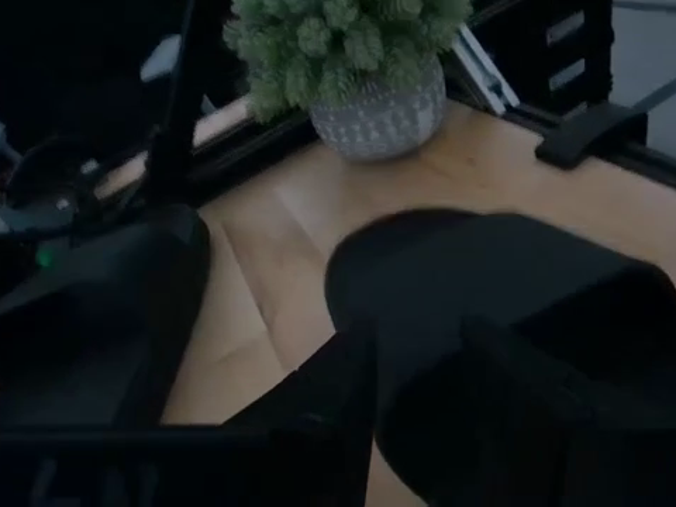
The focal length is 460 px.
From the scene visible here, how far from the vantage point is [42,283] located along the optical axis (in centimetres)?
23.7

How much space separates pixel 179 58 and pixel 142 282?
0.551ft

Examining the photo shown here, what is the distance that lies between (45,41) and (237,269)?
53.25 inches

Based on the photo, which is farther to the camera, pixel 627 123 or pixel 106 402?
pixel 627 123

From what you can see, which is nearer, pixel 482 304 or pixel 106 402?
pixel 482 304

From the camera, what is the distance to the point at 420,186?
0.28m

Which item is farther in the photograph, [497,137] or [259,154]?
[259,154]

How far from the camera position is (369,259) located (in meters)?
0.18

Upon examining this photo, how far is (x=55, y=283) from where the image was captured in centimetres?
23.0

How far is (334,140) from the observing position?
0.988 ft

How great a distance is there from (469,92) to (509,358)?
10.76 inches

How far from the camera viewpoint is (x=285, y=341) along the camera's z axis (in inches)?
9.08

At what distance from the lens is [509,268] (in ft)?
0.45

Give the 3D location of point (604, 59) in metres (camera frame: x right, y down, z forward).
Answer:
(0.264, -0.192, 0.428)

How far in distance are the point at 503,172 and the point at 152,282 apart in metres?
0.20

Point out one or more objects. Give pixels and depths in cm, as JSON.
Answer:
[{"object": "small potted plant", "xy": [373, 71], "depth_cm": 25.2}]

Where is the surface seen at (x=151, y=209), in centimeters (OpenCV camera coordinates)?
(-13.9, -3.3, 35.3)

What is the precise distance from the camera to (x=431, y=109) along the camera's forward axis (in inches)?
11.24
